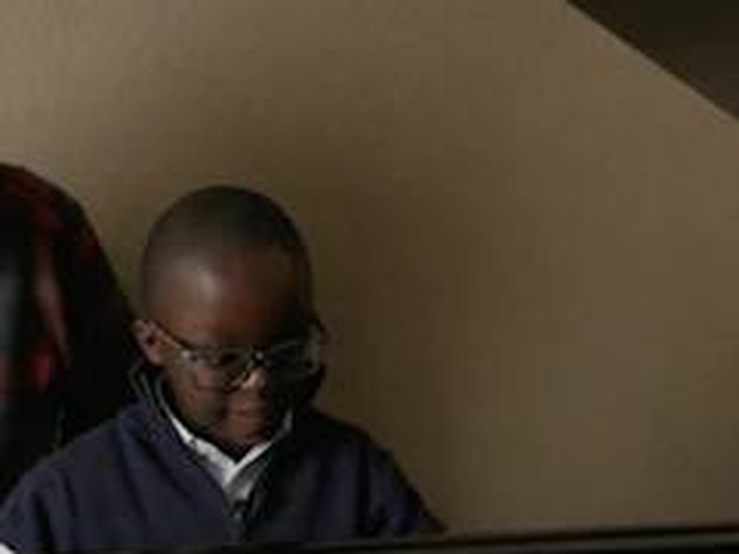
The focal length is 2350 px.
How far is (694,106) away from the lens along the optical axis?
3.00 metres

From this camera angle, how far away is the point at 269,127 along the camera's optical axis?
2847 millimetres

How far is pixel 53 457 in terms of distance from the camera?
2.24m

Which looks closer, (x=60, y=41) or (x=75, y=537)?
(x=75, y=537)

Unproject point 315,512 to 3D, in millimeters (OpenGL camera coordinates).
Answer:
(-51, -225, -2240)

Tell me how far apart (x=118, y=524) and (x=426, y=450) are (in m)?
0.84

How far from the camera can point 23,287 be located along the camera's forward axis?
2444 mm

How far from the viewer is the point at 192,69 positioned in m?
2.79

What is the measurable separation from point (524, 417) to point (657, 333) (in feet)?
0.68

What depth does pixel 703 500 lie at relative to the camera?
3148 millimetres

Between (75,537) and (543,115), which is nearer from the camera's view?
(75,537)

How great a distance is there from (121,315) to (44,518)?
395 millimetres

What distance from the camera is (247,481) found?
2234 millimetres

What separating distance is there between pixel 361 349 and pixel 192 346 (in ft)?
2.32

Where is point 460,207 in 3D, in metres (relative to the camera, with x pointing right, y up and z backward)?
(0.11, 0.09, -2.93)

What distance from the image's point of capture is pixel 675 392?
10.1 feet

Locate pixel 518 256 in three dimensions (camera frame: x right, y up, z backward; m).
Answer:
(0.19, 0.02, -2.96)

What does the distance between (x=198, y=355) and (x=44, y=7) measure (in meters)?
0.68

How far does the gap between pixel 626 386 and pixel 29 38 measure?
907 mm

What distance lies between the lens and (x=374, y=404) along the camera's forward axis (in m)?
2.93

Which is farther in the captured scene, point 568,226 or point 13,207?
point 568,226
